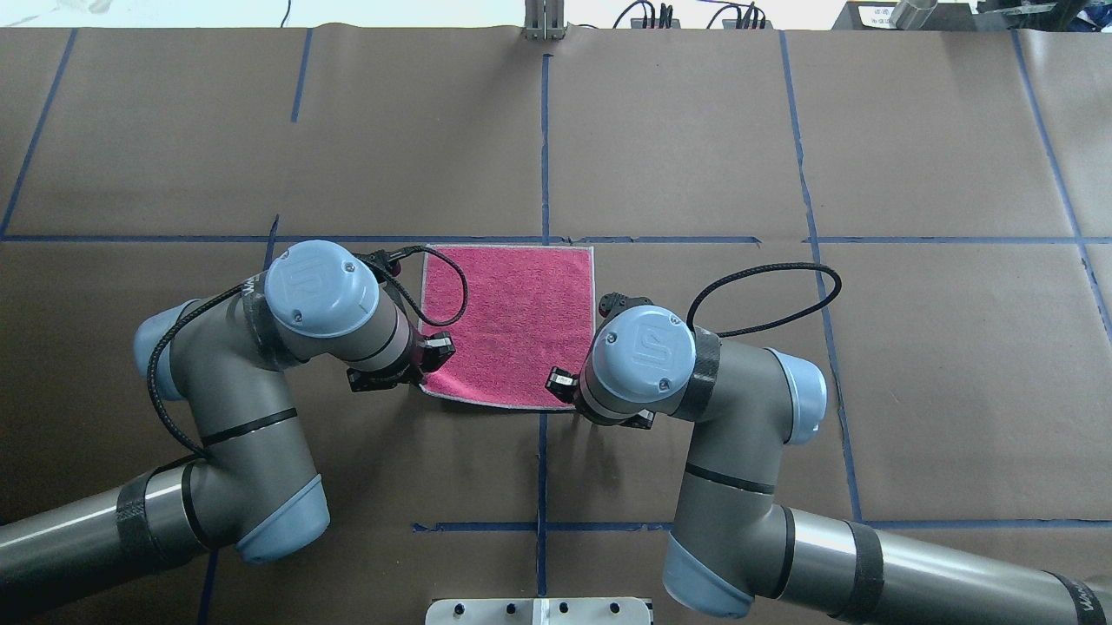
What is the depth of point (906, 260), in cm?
89.3
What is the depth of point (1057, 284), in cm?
88.4
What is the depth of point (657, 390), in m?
0.47
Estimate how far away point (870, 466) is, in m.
0.79
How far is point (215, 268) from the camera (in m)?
0.88
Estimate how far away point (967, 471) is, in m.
0.79
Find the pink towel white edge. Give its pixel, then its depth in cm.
(531, 311), 85.3 cm
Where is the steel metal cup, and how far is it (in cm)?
(908, 14), 107.7 cm
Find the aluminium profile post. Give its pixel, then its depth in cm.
(543, 20), 99.2 cm
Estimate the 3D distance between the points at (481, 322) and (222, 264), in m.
0.39
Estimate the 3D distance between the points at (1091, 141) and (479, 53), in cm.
100.0
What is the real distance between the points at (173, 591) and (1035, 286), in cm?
121.2
